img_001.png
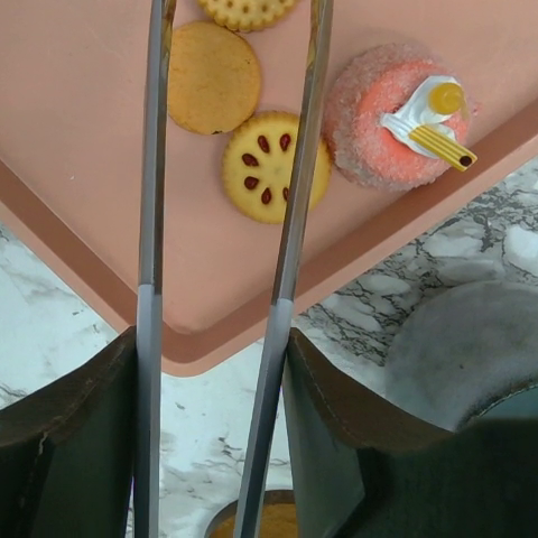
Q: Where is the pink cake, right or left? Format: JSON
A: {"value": "right"}
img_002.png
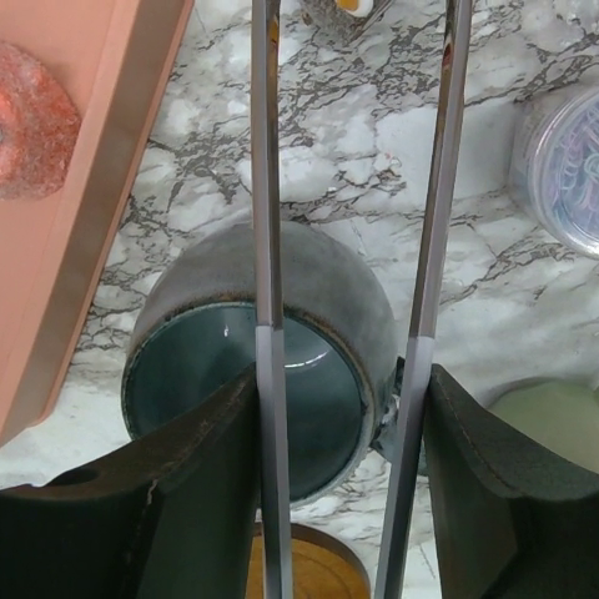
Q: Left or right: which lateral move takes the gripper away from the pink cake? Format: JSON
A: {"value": "right"}
